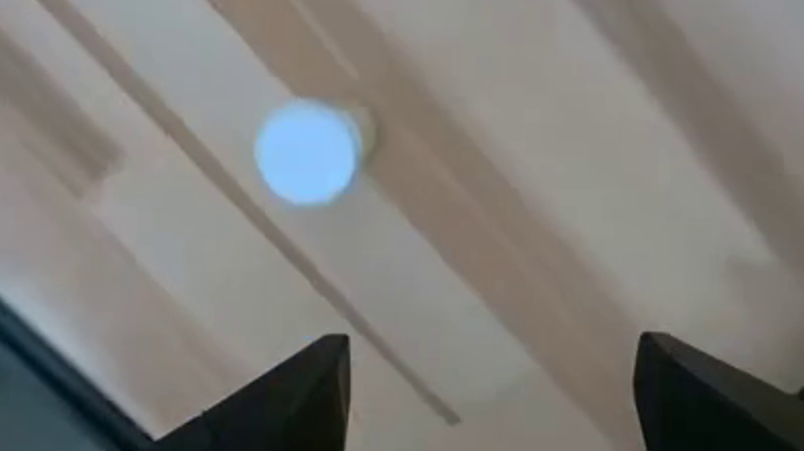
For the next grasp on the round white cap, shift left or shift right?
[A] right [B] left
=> B
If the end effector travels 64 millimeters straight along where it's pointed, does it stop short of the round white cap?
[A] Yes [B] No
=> A
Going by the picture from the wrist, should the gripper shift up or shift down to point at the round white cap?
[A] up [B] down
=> A
